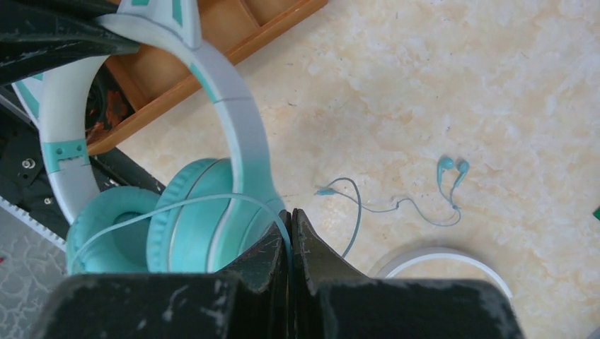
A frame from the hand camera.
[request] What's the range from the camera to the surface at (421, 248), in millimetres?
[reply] Depth: 420 mm.
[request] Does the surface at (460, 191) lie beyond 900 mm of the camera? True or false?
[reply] False.
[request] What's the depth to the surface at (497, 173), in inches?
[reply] I'd estimate 16.0 in.
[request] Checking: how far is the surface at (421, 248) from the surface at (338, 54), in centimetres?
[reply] I'd say 28.1 cm.
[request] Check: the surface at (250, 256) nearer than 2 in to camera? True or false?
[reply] False.
